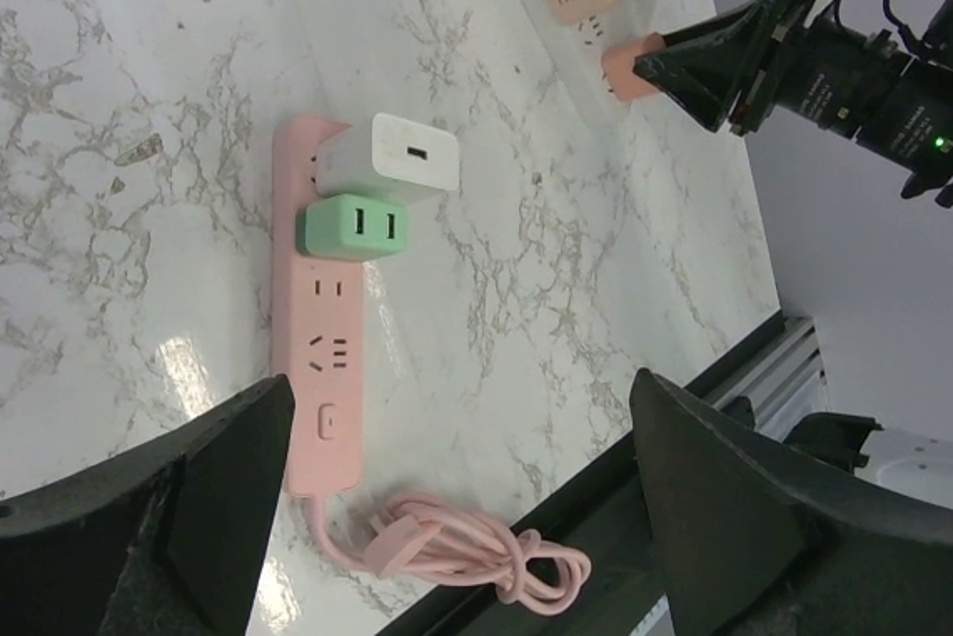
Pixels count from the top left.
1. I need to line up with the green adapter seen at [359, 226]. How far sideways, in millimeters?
50 to the left
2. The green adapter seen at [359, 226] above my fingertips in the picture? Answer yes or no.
yes
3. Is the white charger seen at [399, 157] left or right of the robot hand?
left
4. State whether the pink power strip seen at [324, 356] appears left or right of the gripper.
left
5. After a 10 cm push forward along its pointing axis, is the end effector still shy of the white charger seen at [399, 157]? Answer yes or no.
yes
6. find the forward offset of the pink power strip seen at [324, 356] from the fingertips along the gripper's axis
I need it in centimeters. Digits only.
12.1
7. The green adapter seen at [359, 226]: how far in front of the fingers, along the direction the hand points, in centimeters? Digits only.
14.9
